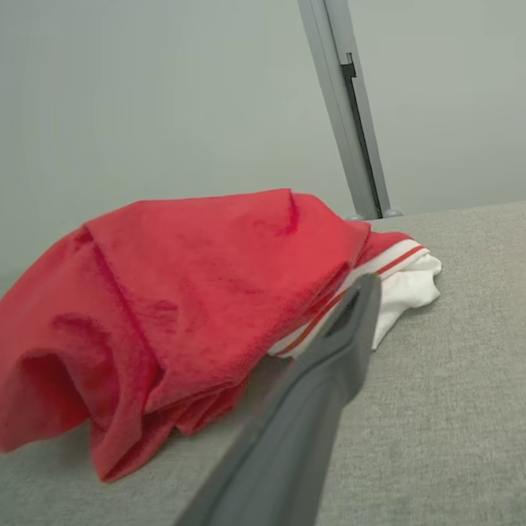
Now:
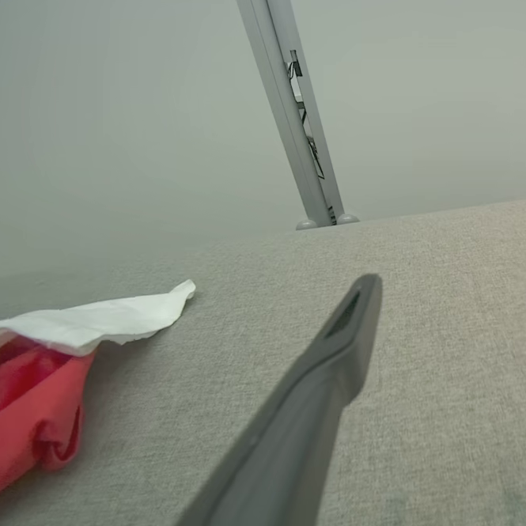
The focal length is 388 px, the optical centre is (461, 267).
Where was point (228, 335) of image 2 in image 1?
hidden
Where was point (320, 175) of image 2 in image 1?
[369, 171]
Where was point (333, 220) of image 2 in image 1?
[379, 214]
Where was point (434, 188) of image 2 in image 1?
[477, 185]
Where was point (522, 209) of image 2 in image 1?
out of view
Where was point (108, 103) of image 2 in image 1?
[179, 102]
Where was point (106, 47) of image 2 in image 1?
[178, 50]
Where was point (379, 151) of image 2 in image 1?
[426, 148]
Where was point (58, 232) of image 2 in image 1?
hidden
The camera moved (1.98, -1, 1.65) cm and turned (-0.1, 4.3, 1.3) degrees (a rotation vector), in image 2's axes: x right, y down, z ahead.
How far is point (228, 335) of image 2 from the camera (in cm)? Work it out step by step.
In image 1: hidden, so can't triangulate
Depth by eye ≈ 23.9 cm
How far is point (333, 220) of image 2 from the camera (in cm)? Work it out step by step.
In image 1: (379, 214)
Lens distortion: small
Corrected for the turn = (379, 214) rotated by (0.1, -4.3, -1.3) degrees = (347, 215)
Parallax in x = 347 - 333 = 14 px
Pixels from centre = 347 - 461 = -114 px
Depth = (focal length · move right - pixels from centre · move ahead) / parallax = (388 · 1.98 - (-114) · 1.65) / 14 = (768.24 - (-188.1)) / 14 = 956.34 / 14 = 68.3 cm
